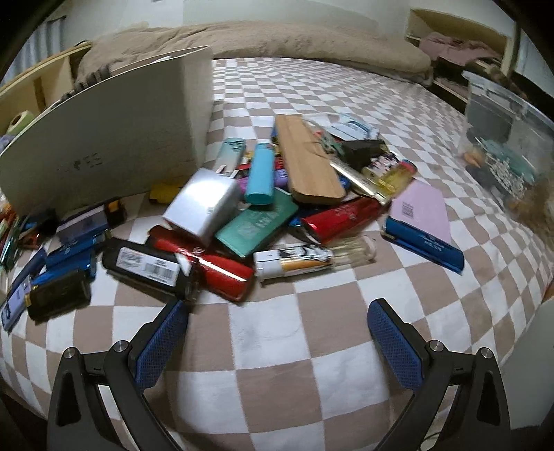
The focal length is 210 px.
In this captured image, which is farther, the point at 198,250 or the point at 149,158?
the point at 149,158

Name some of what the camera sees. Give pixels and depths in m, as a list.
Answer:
- red lighter [211, 262]: 0.119 m
- black lighter [149, 267]: 0.107 m

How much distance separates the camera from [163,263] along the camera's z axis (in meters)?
0.107

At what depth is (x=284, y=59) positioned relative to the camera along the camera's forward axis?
67.8cm

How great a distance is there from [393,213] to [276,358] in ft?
0.463

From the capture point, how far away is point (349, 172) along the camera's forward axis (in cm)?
18.7

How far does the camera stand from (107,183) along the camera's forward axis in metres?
0.148

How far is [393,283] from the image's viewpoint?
0.122 meters

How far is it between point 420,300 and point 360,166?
142mm

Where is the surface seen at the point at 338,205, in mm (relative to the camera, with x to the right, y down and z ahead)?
(43, -24, 149)

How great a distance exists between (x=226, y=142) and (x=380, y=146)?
0.592 feet

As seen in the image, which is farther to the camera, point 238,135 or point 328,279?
point 238,135

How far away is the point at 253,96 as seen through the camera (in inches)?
13.33

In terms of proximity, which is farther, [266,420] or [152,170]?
[152,170]

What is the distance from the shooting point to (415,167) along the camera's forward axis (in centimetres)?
19.9

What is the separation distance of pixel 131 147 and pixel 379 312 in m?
0.207

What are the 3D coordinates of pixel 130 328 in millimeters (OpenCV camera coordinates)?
(-88, 53, 96)

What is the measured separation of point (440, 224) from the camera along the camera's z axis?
155mm
